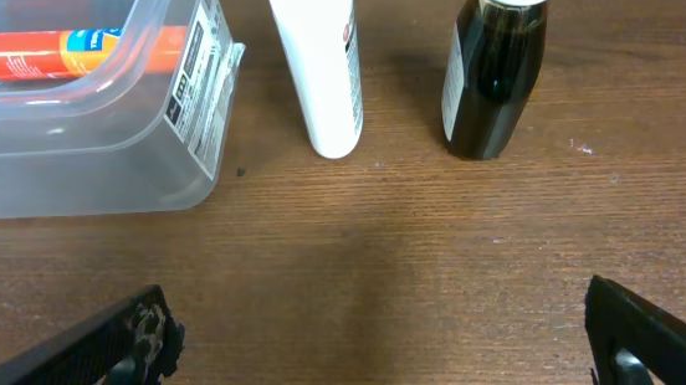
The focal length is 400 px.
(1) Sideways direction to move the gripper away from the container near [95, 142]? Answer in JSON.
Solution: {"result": "right"}
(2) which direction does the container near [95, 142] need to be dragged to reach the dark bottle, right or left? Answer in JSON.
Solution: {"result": "right"}
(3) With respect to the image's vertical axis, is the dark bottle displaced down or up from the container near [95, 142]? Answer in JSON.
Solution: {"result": "up"}
